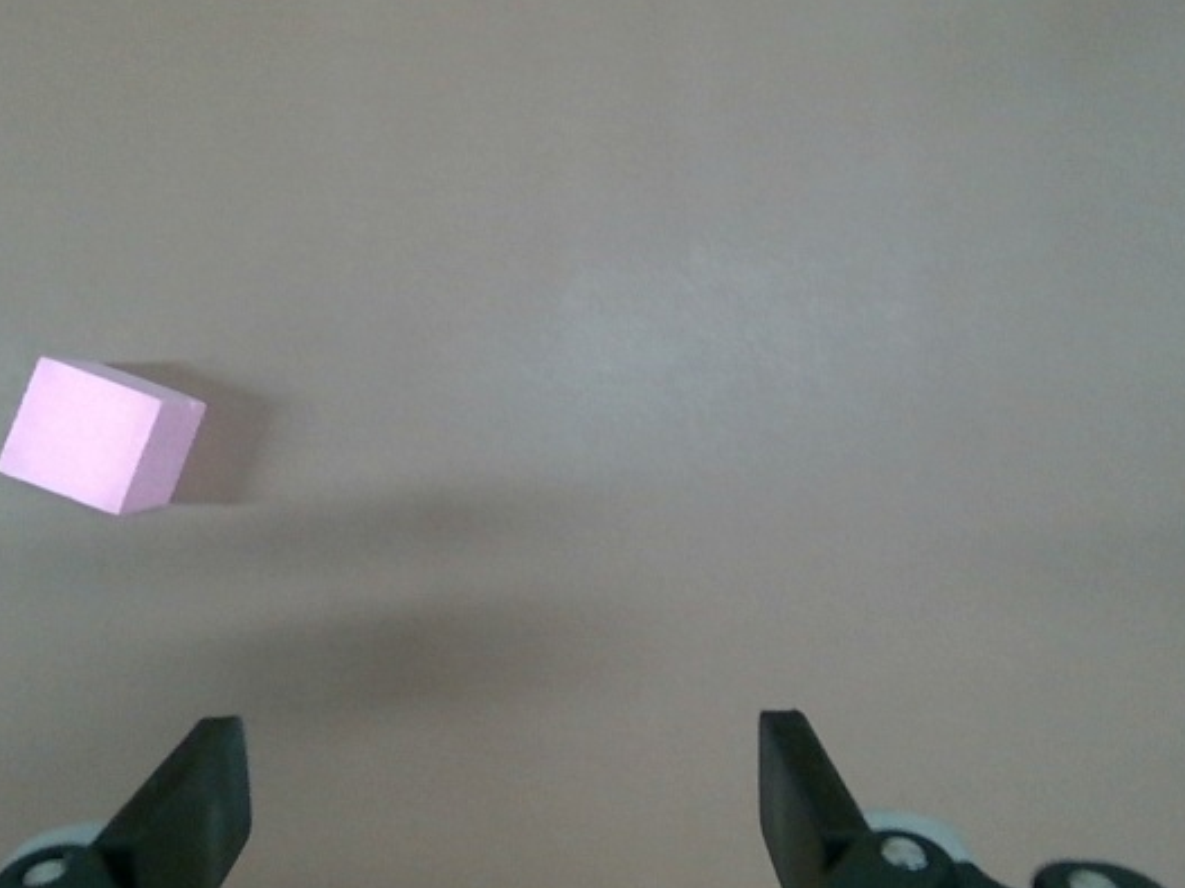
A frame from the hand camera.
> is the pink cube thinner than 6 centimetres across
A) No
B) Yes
A)
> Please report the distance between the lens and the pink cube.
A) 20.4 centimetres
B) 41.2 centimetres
B)
